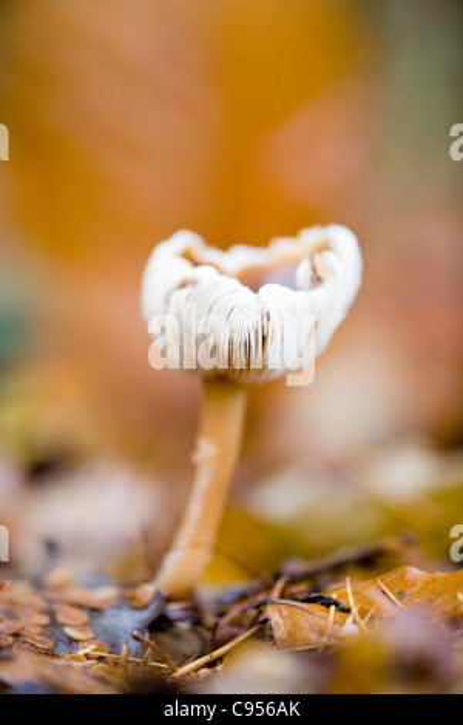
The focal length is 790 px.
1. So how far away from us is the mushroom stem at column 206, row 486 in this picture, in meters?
That's 0.137 meters.
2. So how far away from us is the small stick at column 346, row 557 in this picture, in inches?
The depth is 5.6 inches.
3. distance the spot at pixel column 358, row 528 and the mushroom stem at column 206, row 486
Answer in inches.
Looks like 1.5 inches.
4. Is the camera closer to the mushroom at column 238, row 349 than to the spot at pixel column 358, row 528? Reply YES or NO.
YES.
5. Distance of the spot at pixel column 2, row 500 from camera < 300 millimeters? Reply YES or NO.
YES.
